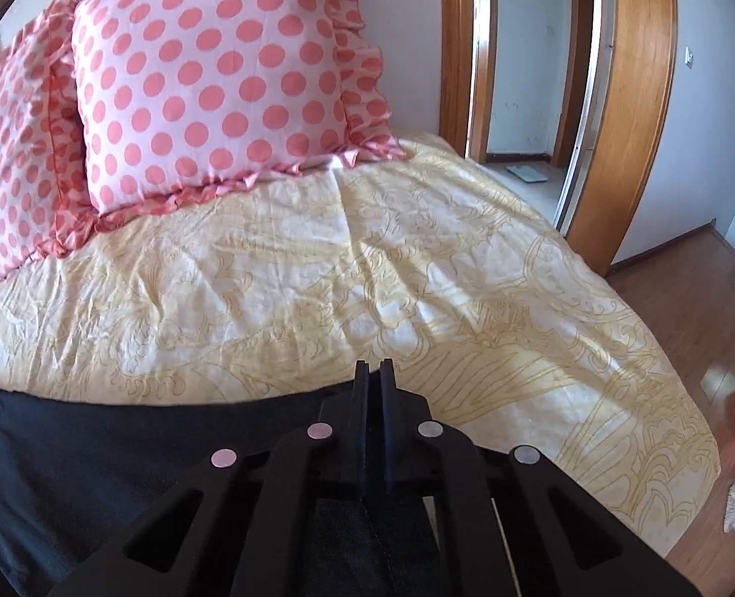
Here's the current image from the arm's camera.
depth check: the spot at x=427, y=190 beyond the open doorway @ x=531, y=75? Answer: No
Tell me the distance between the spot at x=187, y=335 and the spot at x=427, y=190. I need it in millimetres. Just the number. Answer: 234
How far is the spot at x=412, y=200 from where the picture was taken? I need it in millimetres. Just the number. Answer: 263
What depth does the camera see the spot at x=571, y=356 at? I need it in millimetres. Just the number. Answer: 150
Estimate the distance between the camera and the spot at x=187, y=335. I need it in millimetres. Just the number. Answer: 173
